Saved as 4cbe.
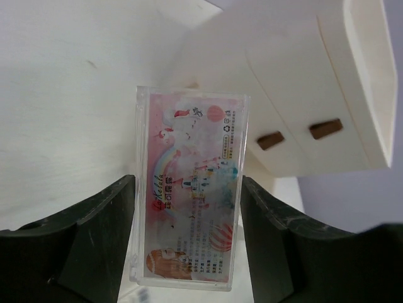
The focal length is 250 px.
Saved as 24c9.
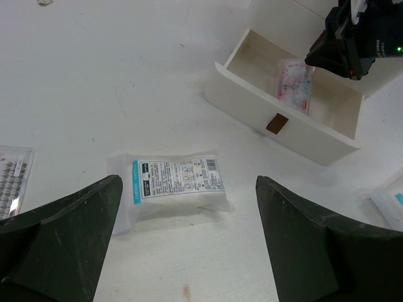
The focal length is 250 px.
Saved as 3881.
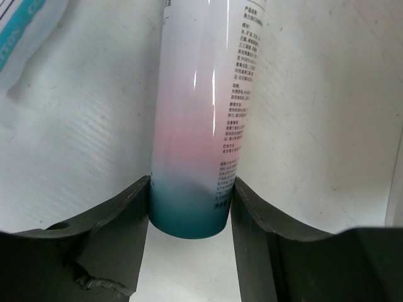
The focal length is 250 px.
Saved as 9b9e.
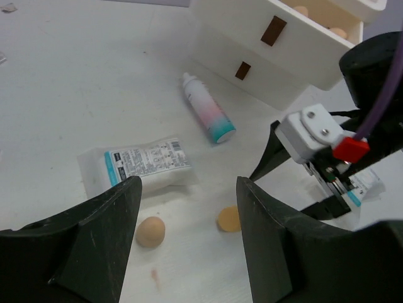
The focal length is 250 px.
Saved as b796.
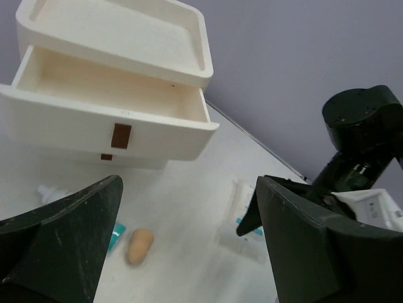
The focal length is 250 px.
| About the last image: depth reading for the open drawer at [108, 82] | 16 inches |
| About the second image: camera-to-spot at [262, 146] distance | 17 inches |
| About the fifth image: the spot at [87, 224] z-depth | 4 inches |
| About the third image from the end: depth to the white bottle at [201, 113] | 4 inches |
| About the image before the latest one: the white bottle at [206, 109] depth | 18 inches |
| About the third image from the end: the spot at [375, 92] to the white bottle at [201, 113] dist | 5 inches |
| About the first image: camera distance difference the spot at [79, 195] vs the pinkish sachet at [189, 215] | 5 inches |
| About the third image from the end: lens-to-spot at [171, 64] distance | 4 inches |
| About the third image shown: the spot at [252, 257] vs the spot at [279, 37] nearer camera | the spot at [252, 257] |
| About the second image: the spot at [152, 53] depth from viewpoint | 18 inches |
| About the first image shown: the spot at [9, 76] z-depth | 9 inches |
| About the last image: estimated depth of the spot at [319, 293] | 3 inches |
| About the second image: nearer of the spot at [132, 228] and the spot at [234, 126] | the spot at [132, 228] |
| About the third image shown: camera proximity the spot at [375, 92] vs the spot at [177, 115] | the spot at [177, 115] |
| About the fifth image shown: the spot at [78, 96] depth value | 15 inches |
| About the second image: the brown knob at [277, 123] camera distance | 16 inches |
